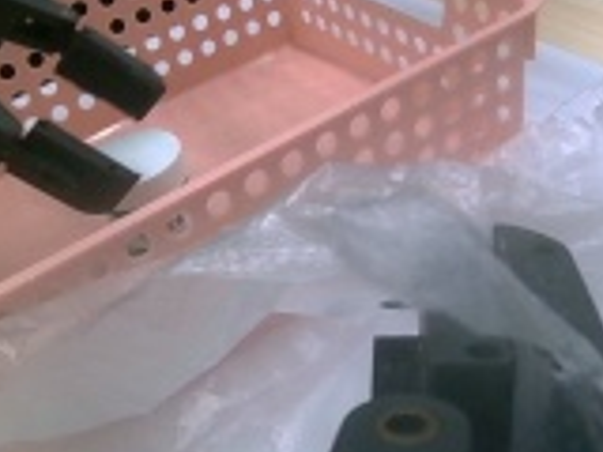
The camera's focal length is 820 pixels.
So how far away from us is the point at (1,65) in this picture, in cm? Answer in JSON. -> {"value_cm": 42.4}
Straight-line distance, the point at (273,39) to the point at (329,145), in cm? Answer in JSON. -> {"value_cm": 22.7}
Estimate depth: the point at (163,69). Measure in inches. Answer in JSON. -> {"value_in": 18.8}
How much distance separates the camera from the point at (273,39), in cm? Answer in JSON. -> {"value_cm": 50.4}
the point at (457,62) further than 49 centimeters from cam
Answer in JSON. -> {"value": false}
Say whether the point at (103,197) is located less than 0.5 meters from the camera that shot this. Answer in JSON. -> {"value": true}
